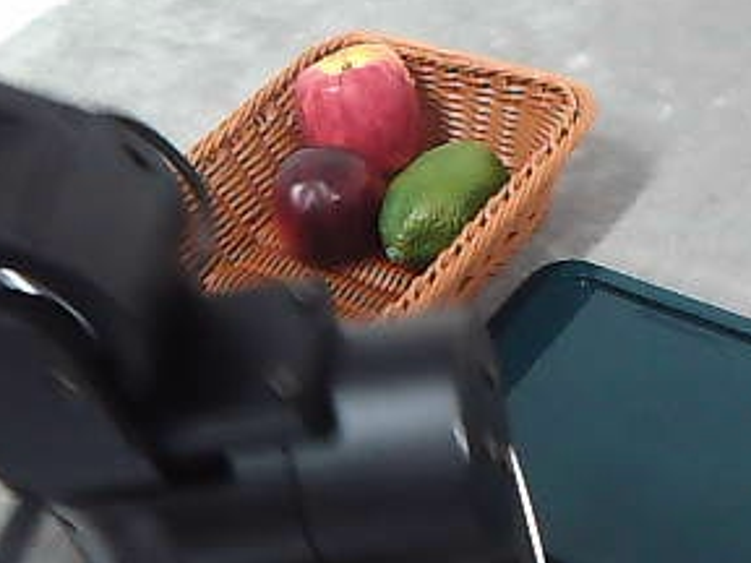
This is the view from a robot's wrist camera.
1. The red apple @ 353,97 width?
About 2.6 in across.
